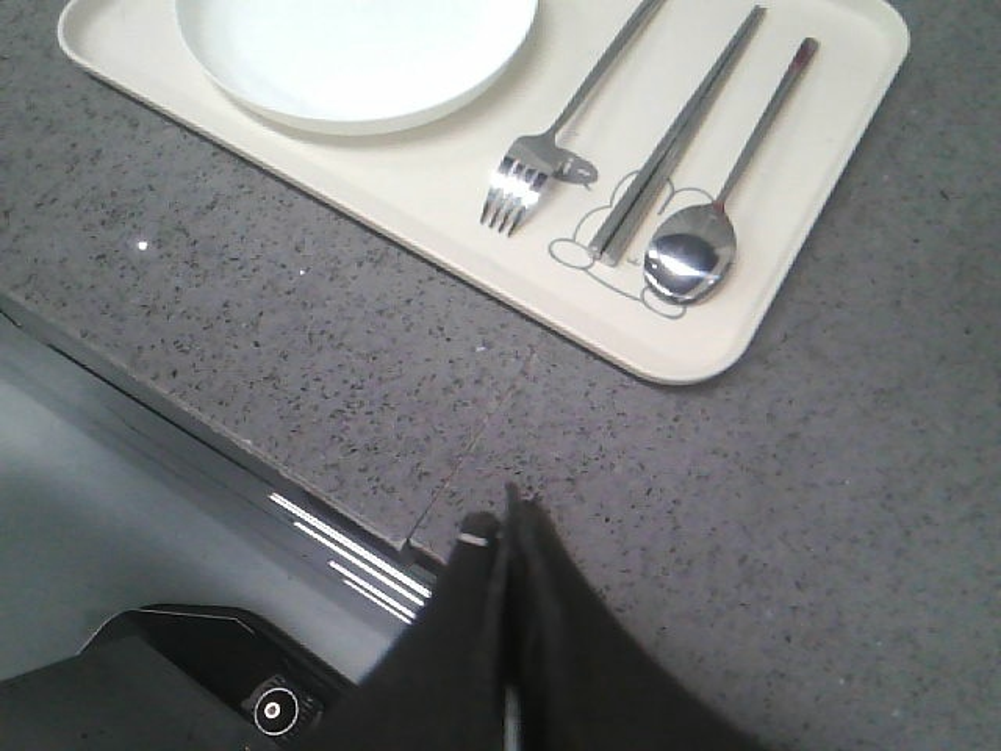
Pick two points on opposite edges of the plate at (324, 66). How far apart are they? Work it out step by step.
True size ≈ 14.7 cm
Edge pixels: (202, 67), (504, 67)
Apparent size = 504 - 202 = 302 px
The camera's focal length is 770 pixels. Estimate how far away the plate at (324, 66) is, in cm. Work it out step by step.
Distance = focal length × true size / apparent size = 770 × 14.7 / 302 = 37.5 cm
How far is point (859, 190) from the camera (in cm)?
37.1
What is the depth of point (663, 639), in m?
0.28
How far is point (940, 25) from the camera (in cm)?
42.4
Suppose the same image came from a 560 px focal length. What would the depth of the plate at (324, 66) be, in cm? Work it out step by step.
Distance = focal length × true size / apparent size = 560 × 14.7 / 302 = 27.3 cm
